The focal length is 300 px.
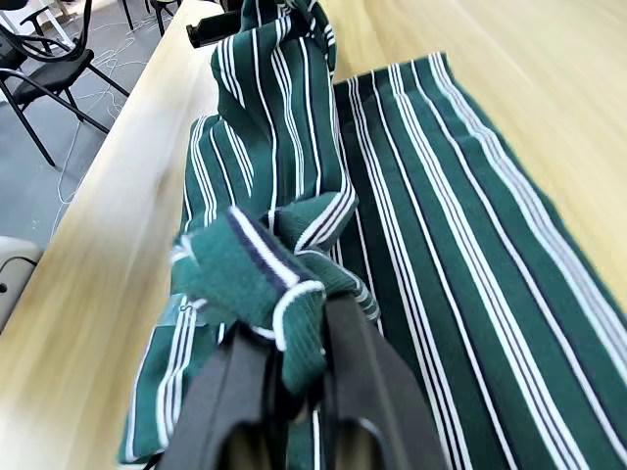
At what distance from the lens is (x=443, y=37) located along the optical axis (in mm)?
304

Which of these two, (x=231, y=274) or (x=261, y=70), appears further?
(x=261, y=70)

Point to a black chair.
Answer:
(38,68)

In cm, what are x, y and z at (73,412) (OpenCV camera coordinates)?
(-14.6, 9.8, 18.1)

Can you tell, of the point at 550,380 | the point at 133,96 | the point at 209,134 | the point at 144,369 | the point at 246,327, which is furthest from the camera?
the point at 133,96

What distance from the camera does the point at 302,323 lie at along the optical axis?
0.06 meters

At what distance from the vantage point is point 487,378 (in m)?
0.14

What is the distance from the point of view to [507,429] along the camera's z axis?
0.12 metres

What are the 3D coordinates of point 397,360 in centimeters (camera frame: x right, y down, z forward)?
(1.8, 2.3, 6.3)

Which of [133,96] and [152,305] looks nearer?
[152,305]

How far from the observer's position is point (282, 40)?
0.684 ft

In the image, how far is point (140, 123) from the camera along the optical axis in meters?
0.36

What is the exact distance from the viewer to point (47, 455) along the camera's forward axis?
6.67 inches

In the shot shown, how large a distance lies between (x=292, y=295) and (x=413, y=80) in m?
0.28

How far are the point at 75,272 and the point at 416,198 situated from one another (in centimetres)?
27.5

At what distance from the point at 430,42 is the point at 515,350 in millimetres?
311

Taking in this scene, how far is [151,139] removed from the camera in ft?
1.10

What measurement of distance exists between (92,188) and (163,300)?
7.38 inches
